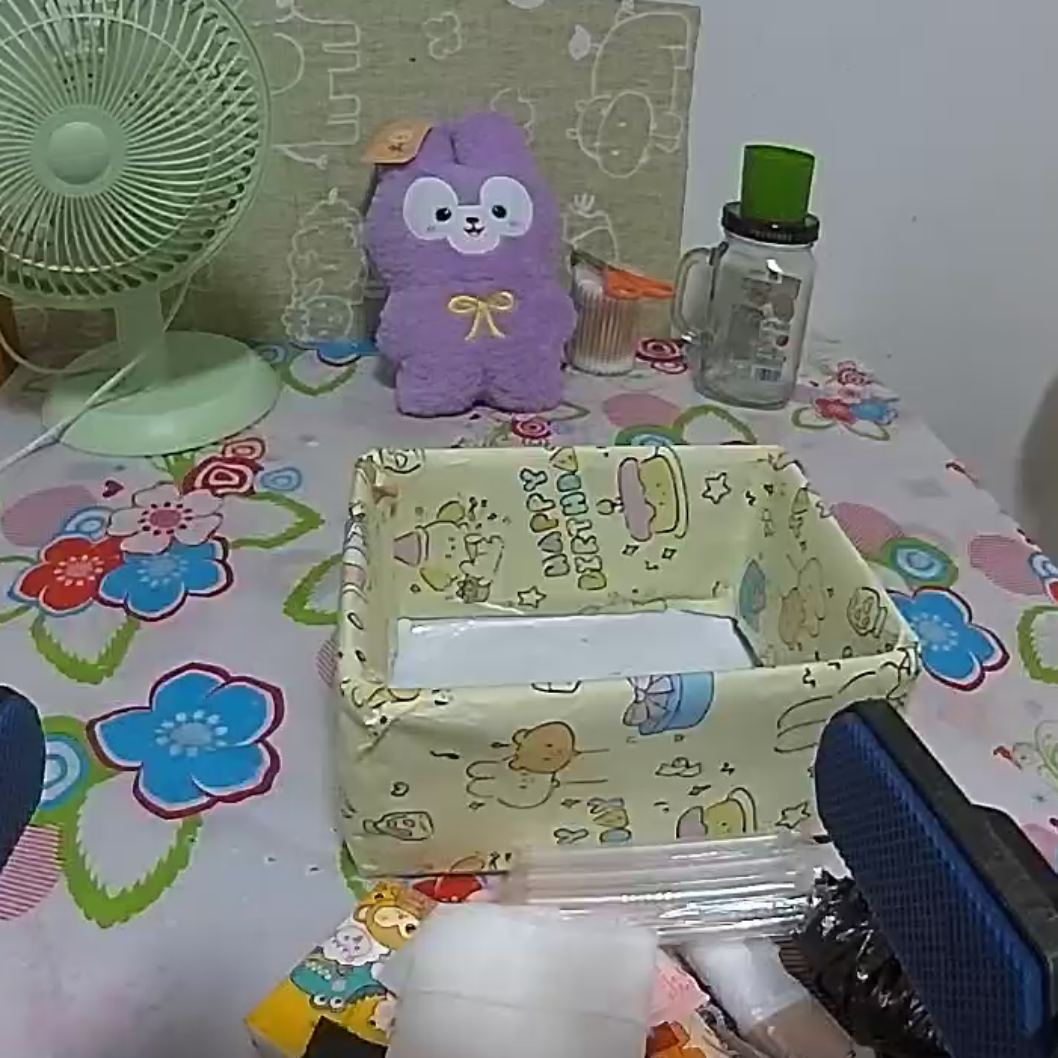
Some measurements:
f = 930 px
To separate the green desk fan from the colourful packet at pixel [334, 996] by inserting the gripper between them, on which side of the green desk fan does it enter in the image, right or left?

right

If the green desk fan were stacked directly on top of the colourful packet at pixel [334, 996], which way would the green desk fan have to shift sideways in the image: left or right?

right

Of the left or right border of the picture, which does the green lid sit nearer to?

right

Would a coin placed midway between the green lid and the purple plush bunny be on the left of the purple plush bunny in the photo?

no

